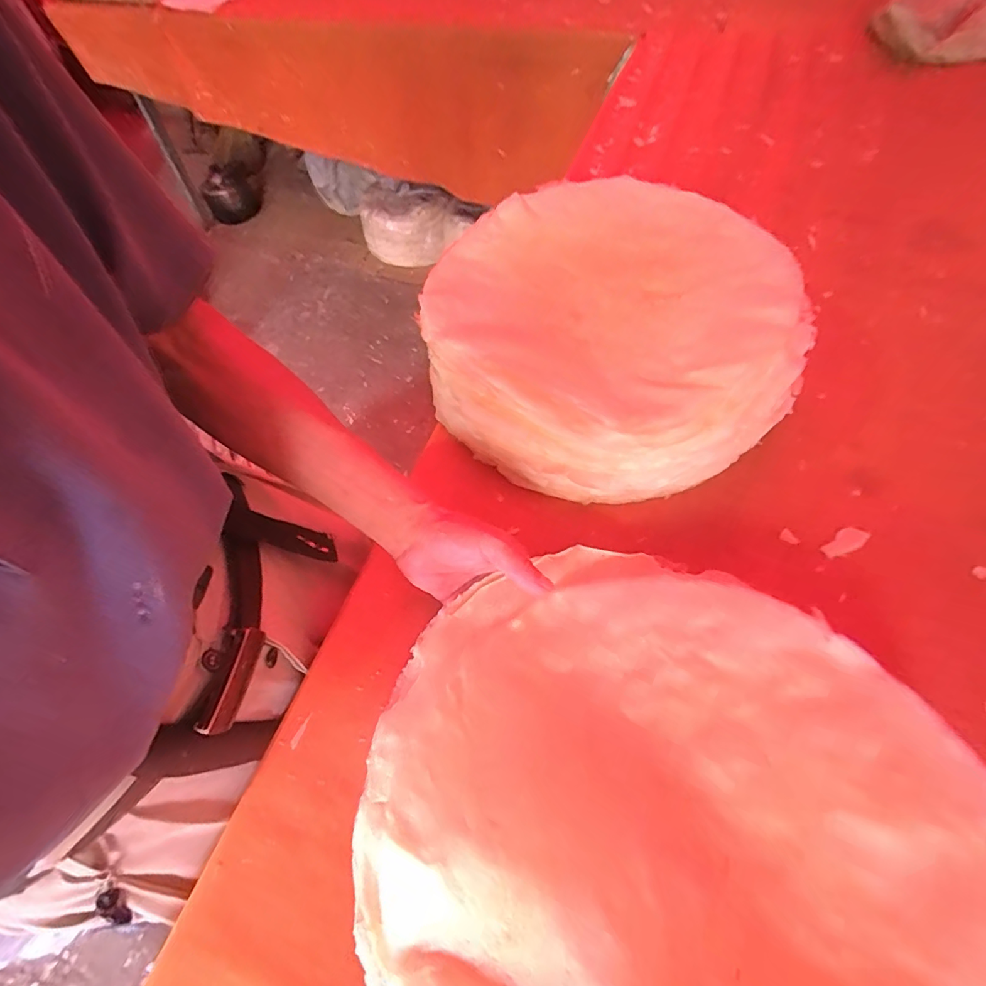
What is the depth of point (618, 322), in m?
0.45
